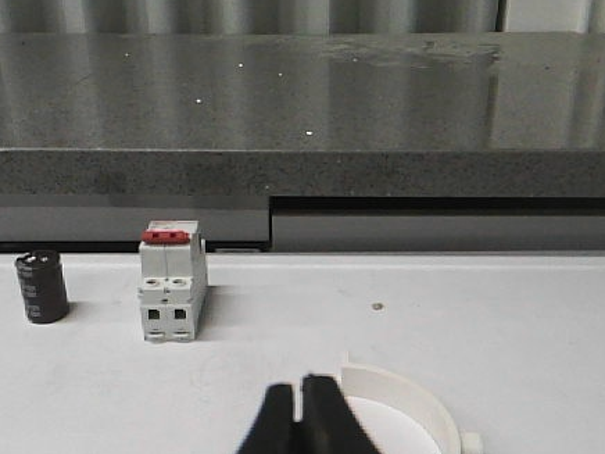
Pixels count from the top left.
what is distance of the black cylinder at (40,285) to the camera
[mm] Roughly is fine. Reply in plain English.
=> The black cylinder at (40,285) has a depth from the camera of 478 mm.
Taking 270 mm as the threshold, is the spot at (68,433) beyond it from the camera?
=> yes
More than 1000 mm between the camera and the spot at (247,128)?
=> no
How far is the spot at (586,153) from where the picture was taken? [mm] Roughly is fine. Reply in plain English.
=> The distance from the camera to the spot at (586,153) is 532 mm.
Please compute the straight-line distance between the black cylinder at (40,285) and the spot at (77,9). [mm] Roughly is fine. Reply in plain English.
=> The 3D distance between the black cylinder at (40,285) and the spot at (77,9) comes to 724 mm.
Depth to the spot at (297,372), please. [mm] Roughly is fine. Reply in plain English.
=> In camera coordinates, the spot at (297,372) has a depth of 437 mm.
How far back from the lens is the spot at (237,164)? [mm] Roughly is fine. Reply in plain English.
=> The z-distance from the camera to the spot at (237,164) is 540 mm.
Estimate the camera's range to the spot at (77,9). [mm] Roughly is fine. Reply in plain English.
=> The camera's distance to the spot at (77,9) comes out to 1072 mm.
